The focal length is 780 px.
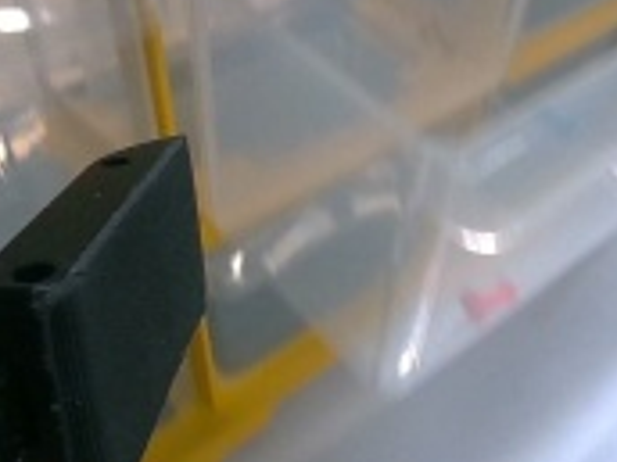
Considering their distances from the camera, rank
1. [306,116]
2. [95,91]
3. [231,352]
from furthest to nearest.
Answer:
[231,352], [95,91], [306,116]

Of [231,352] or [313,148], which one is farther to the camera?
[231,352]

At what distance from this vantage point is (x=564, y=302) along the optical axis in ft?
1.137

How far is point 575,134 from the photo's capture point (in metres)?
0.126

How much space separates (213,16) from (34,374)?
3.44 inches

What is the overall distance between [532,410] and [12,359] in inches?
10.45

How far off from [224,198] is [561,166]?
0.301ft

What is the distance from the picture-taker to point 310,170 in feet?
0.494

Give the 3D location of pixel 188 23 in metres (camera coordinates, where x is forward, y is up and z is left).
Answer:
(0.158, 0.041, 0.023)

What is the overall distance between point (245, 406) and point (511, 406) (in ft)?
0.356

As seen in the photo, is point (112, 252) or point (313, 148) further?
point (313, 148)

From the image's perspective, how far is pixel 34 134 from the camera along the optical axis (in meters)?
0.168

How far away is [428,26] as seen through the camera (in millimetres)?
214

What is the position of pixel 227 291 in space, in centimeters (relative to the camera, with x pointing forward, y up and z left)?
(24.7, -1.9, 2.4)

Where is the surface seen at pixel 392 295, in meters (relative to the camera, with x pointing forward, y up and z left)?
(0.150, -0.013, -0.017)

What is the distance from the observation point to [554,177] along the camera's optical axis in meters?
0.125

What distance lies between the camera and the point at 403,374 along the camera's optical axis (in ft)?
0.554

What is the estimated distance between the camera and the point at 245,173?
0.175m

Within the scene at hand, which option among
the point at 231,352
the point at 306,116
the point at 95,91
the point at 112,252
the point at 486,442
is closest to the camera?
the point at 112,252

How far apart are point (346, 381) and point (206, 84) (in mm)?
181

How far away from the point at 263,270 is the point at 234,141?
0.038 meters

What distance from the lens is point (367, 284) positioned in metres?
0.156
